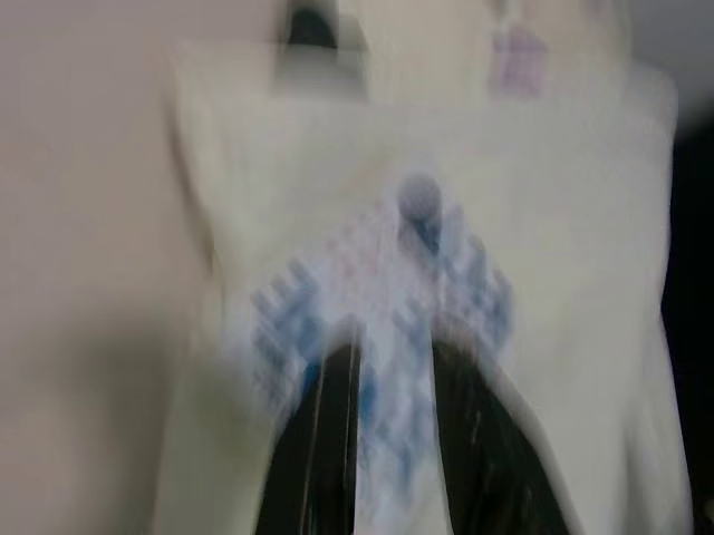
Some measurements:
How far is the spot at pixel [517, 517] located from the spot at pixel [330, 506]? Use inches. Round it.
Answer:
1
How far is the spot at pixel [475, 488] located from the spot at pixel [317, 410]? Use inches. Round it.
Answer:
1
Is the distance from the camera to the spot at pixel [304, 503] greater than the distance to the spot at pixel [446, 373]?
Answer:
no
the depth at the spot at pixel [330, 506]? Use inches. Round it.
Answer:
3
Which is farther away in this picture, the spot at pixel [517, 517] or the spot at pixel [443, 456]?
Answer:
spot at pixel [443, 456]
what is distance of the spot at pixel [475, 488] to the camera
Use inches. Round it.
Answer:
3
For this image, determine the depth of the spot at pixel [317, 410]. Use inches. Round it.
Answer:
3
